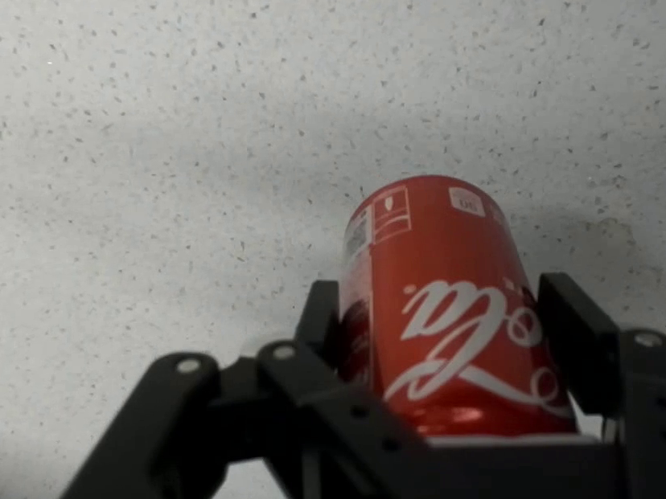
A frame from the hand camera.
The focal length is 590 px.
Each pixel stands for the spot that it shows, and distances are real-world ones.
Operator: From the spot at [412, 452], how far is the spot at [137, 298]? No need to be exact. Use a full sentence.
Robot: The spot at [137, 298] lies at a distance from the spot at [412, 452] of about 28 centimeters.
Operator: Can you tell how far the spot at [133, 430] is from the camera? No need to be exact. Use a full sentence.
Robot: The spot at [133, 430] has a depth from the camera of 10 centimeters.
Operator: How far apart, point to point, are the spot at [133, 430] and the spot at [18, 229]? No need to be exact. Use a full sentence.
Robot: The straight-line distance between the spot at [133, 430] and the spot at [18, 229] is 27 centimeters.
Operator: Is the spot at [412, 452] or is the spot at [548, 227] the farther one from the camera? Use a full sentence.
Robot: Measured from the camera, the farther of the spot at [412, 452] and the spot at [548, 227] is the spot at [548, 227].
Operator: If I'm looking through this camera, how far away is the spot at [137, 298]? No need to be exact. Use a full sentence.
Robot: From where the picture was taken, the spot at [137, 298] is about 34 centimeters away.
Operator: how far away is the spot at [314, 123] from the camera in this shot
No need to be exact. Use a full sentence.
Robot: From the viewpoint of this photo, the spot at [314, 123] is 27 centimeters away.
